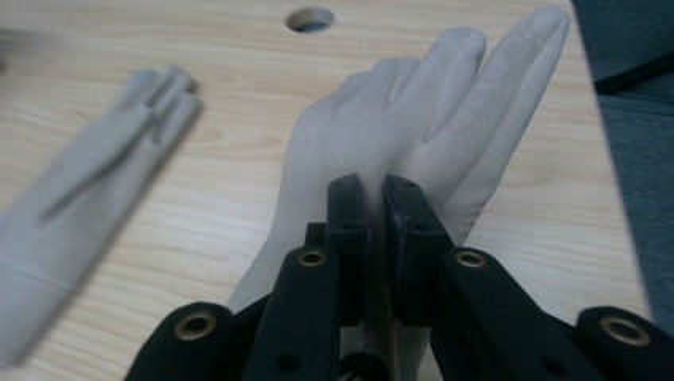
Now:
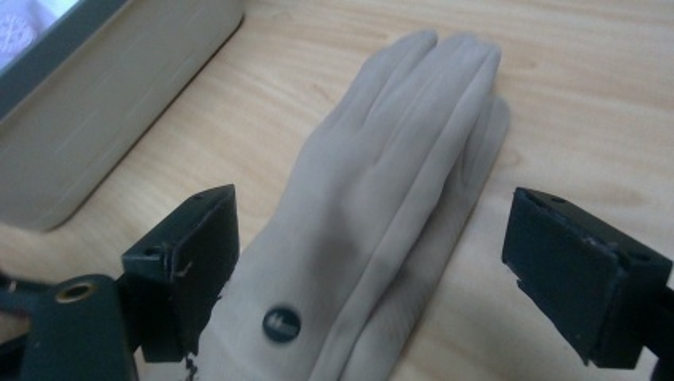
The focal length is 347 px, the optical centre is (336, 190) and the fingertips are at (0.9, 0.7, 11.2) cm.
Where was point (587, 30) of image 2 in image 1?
[262, 58]
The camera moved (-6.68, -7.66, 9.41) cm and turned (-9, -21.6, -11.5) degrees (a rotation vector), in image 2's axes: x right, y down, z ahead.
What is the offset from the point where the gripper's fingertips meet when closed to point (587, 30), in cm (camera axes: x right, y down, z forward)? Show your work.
Match in image 1: (262, 58)
Lens distortion: small
Corrected for the turn = (262, 58) rotated by (9, 21.6, 11.5) degrees = (430, -10)
Disparity in x = 430 - 587 = -157 px
Pixels from centre = 430 - 336 = 94 px
Depth = (focal length * move right - pixels from centre * move ahead) / disparity = (347 * (-6.68) - 94 * 9.41) / (-157) = (-2317.96 - 884.54) / (-157) = -3202.5 / (-157) = 20.4 cm
Right of the camera: about 14.9 cm
Down from the camera: about -9.5 cm
Offset = (right, down, depth) - fingertips = (14.9, -9.5, 20.4) - (0.9, 0.7, 11.2) = (14.0, -10.2, 9.2) cm
Between the fingers? no
